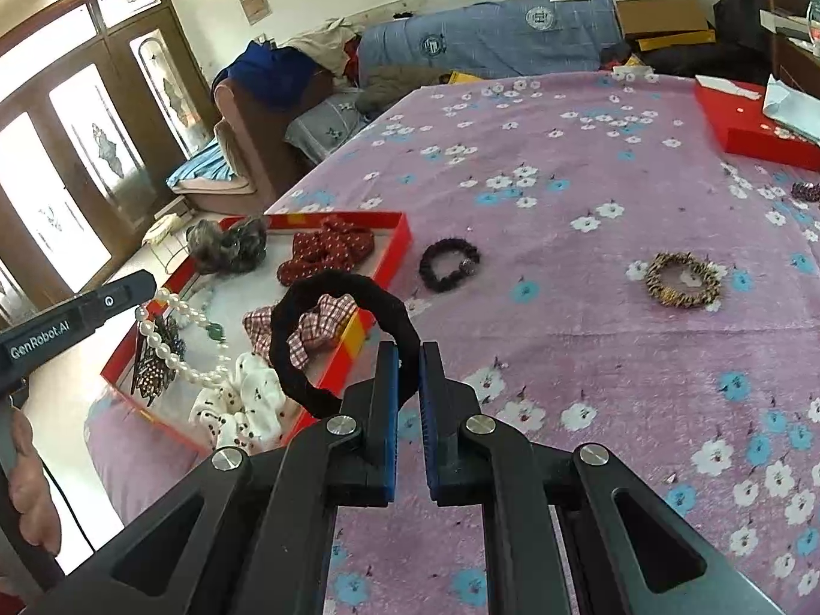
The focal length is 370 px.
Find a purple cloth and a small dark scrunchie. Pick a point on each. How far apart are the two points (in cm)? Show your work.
Purple cloth: at (576, 176), depth ≈ 36.3 cm
Small dark scrunchie: at (453, 244), depth ≈ 32.8 cm
Offset across the image ≈ 16.3 cm
Depth offset = 36.3 - 32.8 = 3.5 cm
Straight-line distance = sqrt(offset across the image^2 + depth offset^2) = sqrt(16.3^2 + 3.5^2) = 16.7 cm
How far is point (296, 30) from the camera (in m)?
2.314
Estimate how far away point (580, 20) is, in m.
1.195
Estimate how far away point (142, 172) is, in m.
2.815
